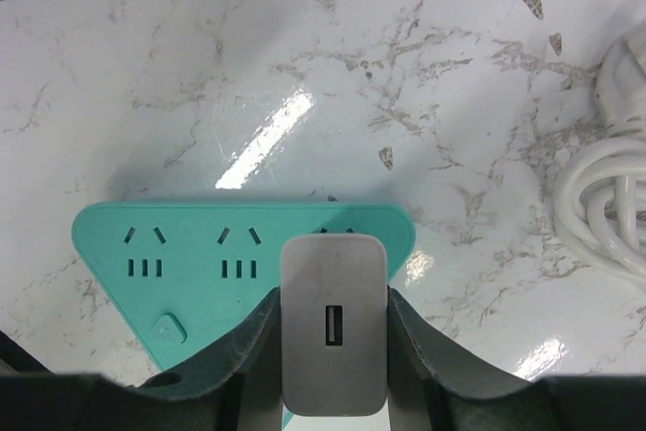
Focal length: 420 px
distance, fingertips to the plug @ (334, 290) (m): 0.027
